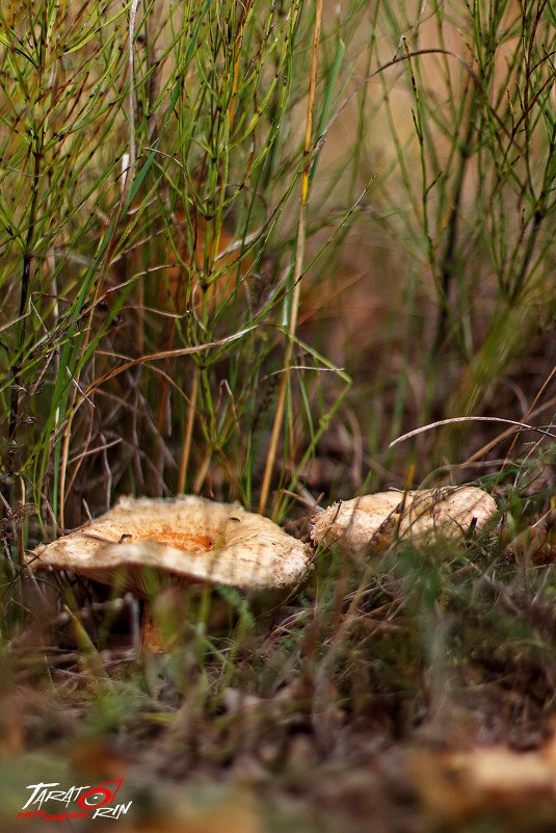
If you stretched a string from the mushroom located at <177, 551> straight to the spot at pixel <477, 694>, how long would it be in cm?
9.5
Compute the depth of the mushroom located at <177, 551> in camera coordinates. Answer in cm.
26.4
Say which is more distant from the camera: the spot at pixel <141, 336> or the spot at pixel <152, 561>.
spot at pixel <141, 336>
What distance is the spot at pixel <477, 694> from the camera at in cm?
23.5
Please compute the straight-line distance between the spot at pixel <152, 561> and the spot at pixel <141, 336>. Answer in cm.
14.0
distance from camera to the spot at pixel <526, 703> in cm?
23.0
